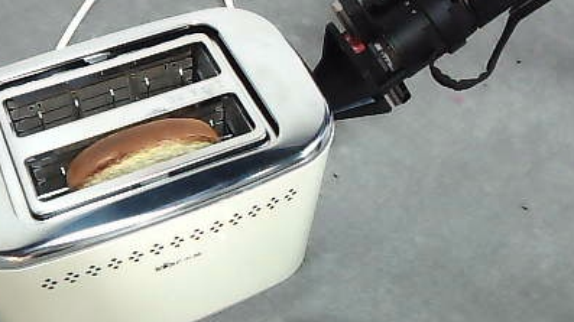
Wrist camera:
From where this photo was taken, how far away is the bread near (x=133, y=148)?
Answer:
About 39.2 cm from the camera.
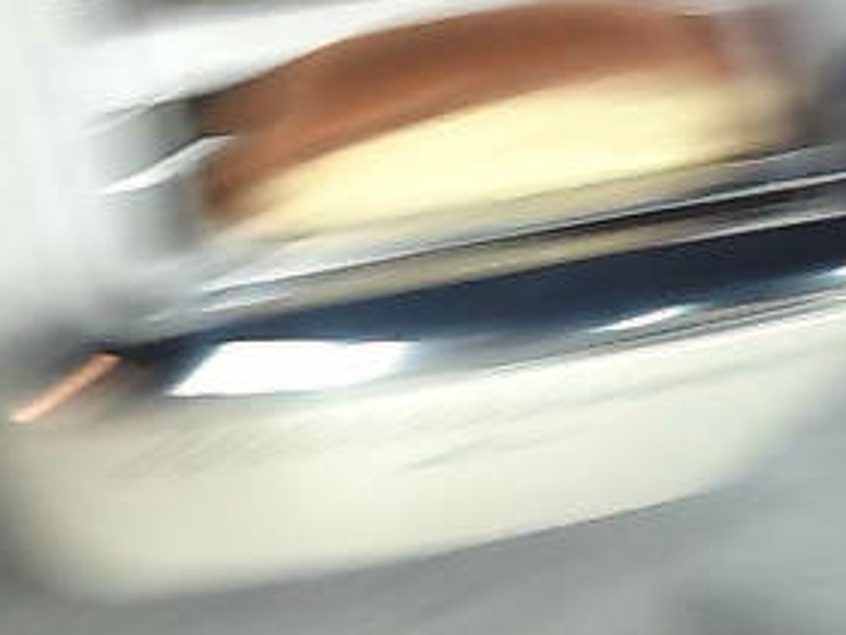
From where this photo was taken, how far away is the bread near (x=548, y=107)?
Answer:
About 26.9 cm from the camera.
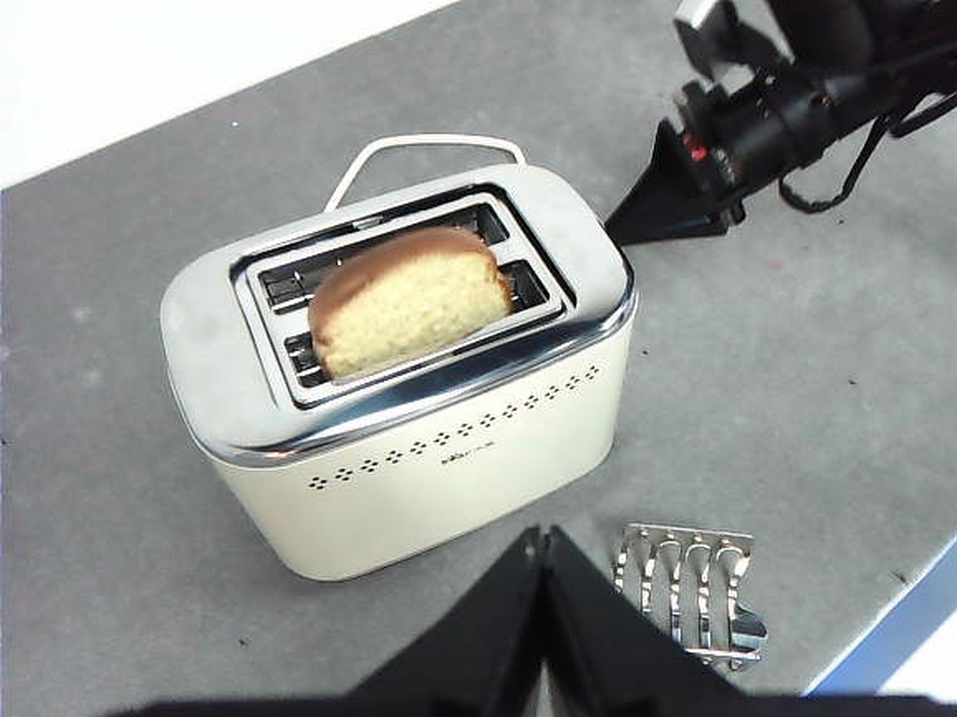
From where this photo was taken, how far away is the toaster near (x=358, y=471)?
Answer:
About 37.9 cm from the camera.
